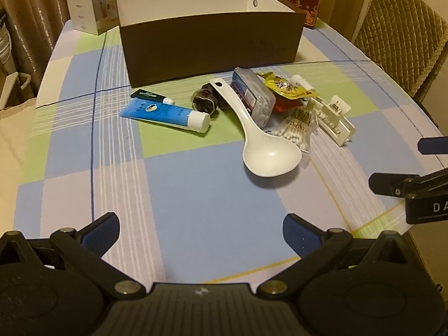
From the camera's point of view, which is nearer: the checked cloth or the brown open box?
Answer: The checked cloth.
Can you tell how far the white rice spoon is from the camera? A rough figure will do.
Answer: Roughly 13 inches.
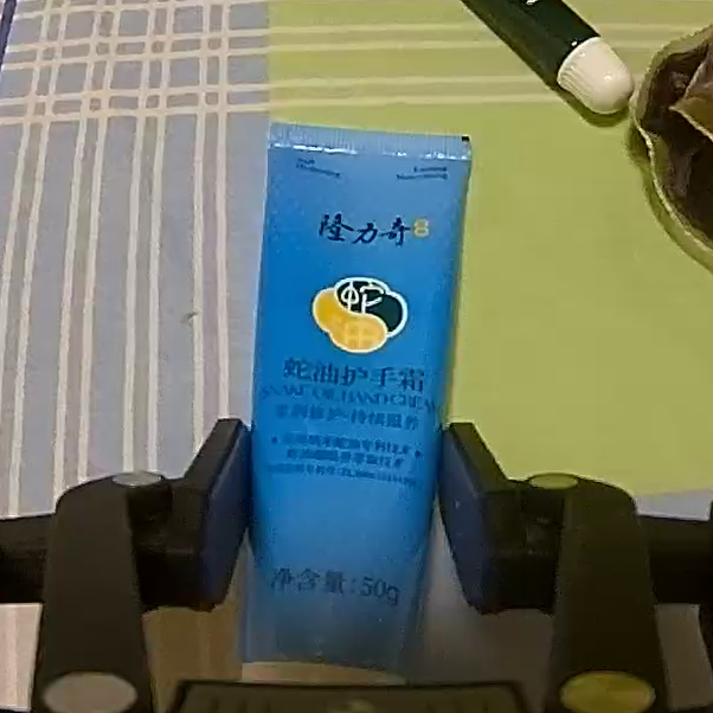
Can you tell how far the blue hand-cream tube is from the camera? A rough figure will do.
Answer: Roughly 5 inches.
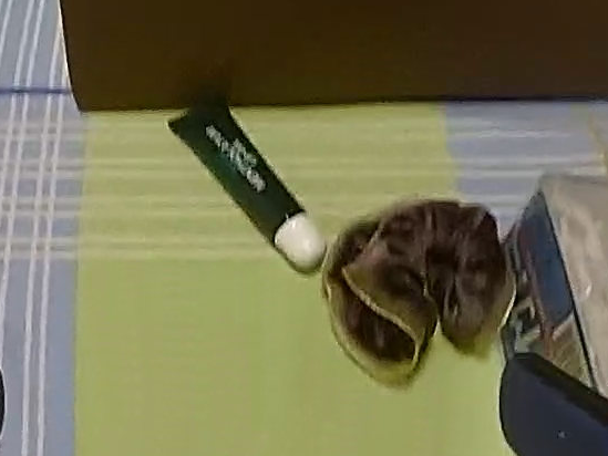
Can you tell how far the green tube is from the camera? A rough figure will do.
Answer: Roughly 12 inches.
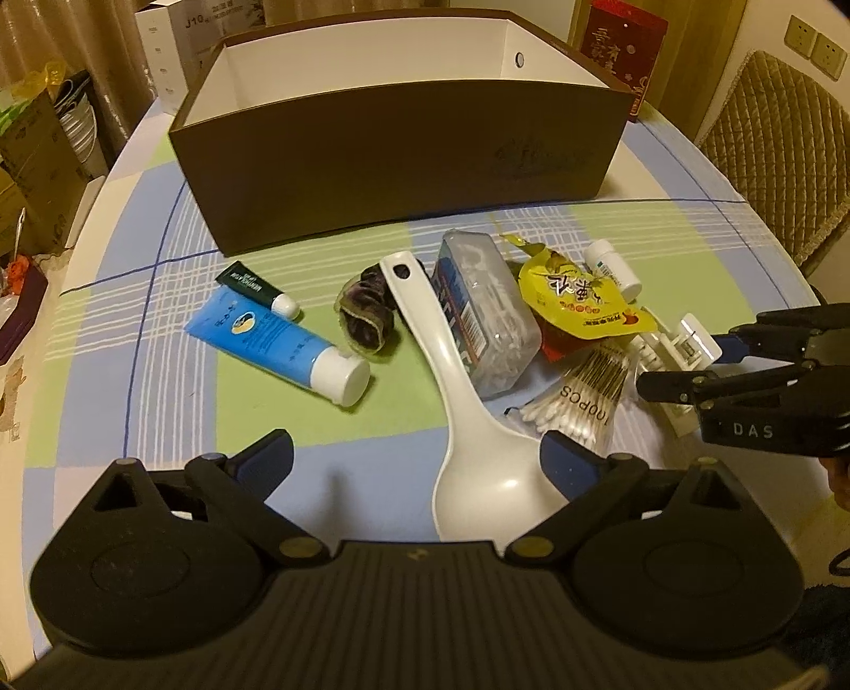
Can you tell how far the blue tube seen at column 281, row 339 is from the camera? A rough figure will do.
Answer: Roughly 9 inches.
